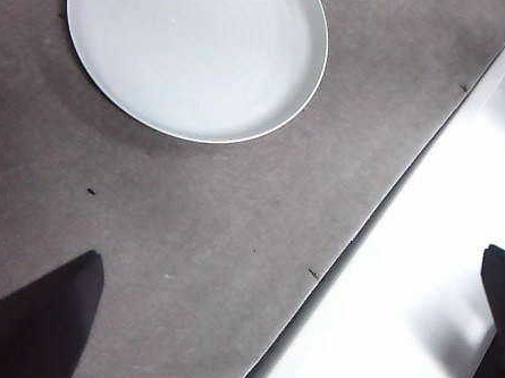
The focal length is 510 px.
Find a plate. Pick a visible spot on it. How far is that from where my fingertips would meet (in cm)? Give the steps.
Where the fingertips would meet: pixel (298, 261), depth ~ 12.3 cm
Plate: pixel (196, 19), depth ~ 38.3 cm
Ahead = object depth - fingertip depth = 38.3 - 12.3 = 26.0 cm
Right of the fingertips ~ -7.3 cm
Down from the fingertips ~ -11.7 cm
Straight-line distance = sqrt(ahead**2 + right**2 + down**2) = sqrt(26.0**2 + (-7.3)**2 + (-11.7)**2) = 29.4 cm
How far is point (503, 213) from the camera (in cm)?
43.7
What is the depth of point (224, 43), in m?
0.385
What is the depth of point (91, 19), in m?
0.349
